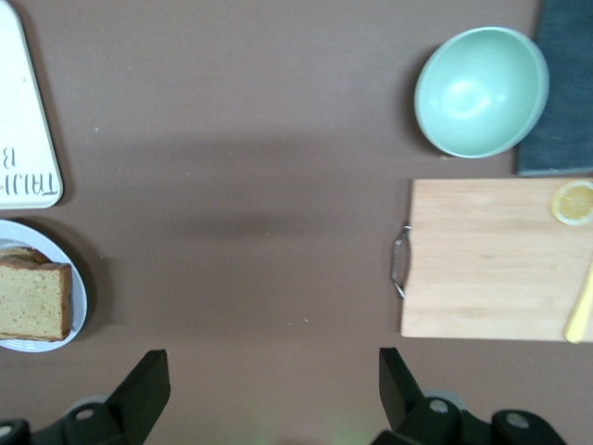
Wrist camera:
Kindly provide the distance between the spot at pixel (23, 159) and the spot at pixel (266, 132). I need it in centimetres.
34.7 cm
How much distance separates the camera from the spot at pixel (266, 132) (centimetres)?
46.4 cm
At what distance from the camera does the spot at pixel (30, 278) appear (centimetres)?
49.4 cm
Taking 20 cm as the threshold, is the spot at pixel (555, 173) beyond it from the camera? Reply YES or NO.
YES
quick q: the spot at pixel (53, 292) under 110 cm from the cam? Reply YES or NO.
YES
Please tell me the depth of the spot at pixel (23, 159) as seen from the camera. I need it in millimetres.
498 mm
